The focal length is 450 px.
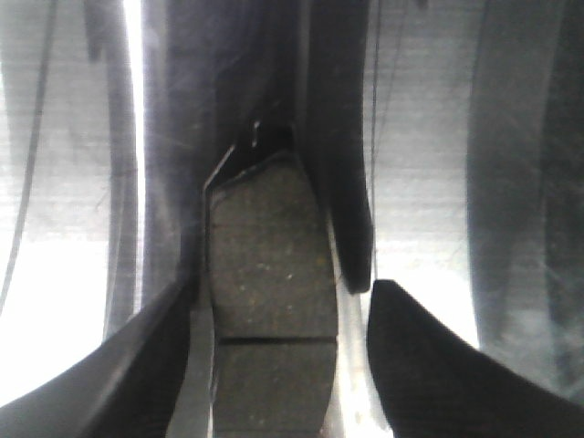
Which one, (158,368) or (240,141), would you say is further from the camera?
(240,141)

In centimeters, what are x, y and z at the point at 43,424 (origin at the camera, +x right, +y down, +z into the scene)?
(-3.1, 2.9, 5.9)

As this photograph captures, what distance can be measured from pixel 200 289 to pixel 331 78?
2.85 inches

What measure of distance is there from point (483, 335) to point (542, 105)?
75mm

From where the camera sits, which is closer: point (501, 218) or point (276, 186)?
point (276, 186)

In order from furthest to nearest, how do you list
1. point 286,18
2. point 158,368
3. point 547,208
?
point 547,208 → point 286,18 → point 158,368

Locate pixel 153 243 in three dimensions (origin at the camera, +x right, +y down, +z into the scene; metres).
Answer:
(-0.038, 0.013, 0.133)

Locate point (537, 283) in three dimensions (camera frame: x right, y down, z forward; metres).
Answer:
(0.082, 0.027, 0.146)

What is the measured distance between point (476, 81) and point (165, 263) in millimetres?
103

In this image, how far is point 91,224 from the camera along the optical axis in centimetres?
13.1

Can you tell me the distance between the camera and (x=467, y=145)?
0.433ft

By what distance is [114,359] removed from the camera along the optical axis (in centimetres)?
7.9

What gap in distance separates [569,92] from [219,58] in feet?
0.325

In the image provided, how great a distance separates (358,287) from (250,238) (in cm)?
4.3

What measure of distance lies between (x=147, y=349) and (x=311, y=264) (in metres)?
0.051

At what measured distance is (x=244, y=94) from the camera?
12.3cm

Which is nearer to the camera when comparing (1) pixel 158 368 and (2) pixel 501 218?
(1) pixel 158 368

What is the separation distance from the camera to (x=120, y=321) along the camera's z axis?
141 mm

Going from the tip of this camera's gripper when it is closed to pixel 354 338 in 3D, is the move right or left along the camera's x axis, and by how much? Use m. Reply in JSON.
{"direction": "right", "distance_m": 0.024}

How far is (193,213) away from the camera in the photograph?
132mm

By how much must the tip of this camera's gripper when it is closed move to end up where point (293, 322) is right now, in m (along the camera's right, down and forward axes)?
(0.003, 0.004, 0.003)

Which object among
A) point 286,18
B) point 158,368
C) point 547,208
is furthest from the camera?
point 547,208

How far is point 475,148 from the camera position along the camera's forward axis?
5.21 inches

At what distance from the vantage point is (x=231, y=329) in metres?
0.122

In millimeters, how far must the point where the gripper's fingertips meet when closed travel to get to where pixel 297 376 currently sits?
22

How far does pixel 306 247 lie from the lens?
0.397ft

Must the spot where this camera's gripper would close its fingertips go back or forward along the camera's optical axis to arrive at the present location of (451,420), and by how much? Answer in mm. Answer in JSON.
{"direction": "back", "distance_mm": 46}
